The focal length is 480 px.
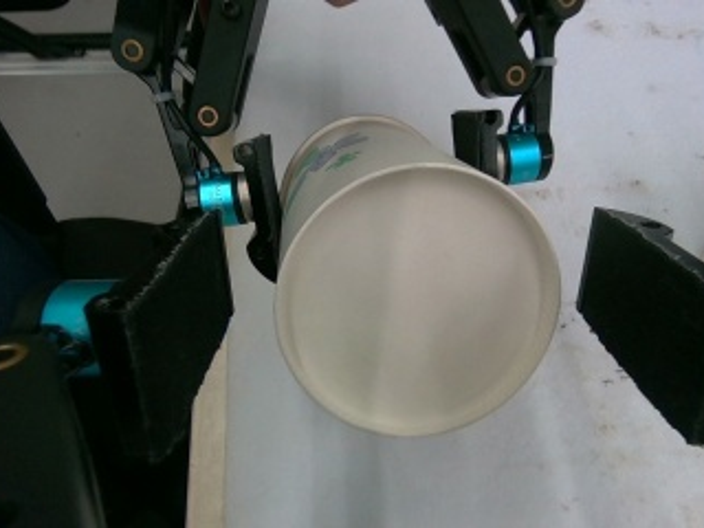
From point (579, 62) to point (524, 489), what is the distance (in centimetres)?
26.0

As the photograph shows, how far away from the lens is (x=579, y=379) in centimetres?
19.0

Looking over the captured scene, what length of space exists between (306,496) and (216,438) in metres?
0.040

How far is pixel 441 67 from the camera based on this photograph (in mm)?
298

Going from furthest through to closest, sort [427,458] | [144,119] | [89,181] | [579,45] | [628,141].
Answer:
1. [144,119]
2. [89,181]
3. [579,45]
4. [628,141]
5. [427,458]

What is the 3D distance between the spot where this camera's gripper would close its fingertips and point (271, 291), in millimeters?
115

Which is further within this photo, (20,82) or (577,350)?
(20,82)

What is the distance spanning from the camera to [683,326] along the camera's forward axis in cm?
7.1

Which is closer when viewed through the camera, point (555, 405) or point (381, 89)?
point (555, 405)

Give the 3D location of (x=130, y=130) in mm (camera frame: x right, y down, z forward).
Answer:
(-532, -321, 1165)

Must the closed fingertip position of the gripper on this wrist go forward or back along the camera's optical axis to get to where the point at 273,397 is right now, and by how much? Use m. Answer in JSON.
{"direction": "forward", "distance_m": 0.078}

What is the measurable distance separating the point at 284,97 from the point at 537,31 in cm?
18.8

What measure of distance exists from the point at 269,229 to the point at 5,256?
242 mm

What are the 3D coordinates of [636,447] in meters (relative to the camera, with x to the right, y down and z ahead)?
(0.107, 0.069, 0.176)

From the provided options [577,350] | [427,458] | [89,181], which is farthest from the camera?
[89,181]

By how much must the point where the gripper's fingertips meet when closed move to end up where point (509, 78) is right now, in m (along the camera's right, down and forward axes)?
(0.029, -0.055, 0.011)

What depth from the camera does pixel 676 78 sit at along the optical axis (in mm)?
290

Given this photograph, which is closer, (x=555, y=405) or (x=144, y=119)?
(x=555, y=405)

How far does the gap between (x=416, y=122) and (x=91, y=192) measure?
1.005m

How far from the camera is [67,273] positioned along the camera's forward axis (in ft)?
1.118

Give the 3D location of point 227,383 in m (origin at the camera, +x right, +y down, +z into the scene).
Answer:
(-0.050, 0.048, 0.194)

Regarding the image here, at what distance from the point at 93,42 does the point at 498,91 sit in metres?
1.452

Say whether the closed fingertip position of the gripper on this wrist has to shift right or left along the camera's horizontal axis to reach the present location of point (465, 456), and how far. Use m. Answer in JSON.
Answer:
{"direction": "right", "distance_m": 0.030}

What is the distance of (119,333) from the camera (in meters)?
0.065

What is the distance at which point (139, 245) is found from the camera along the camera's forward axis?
0.358 m

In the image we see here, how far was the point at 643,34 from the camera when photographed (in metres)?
0.315

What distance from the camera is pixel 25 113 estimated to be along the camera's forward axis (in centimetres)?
120.5
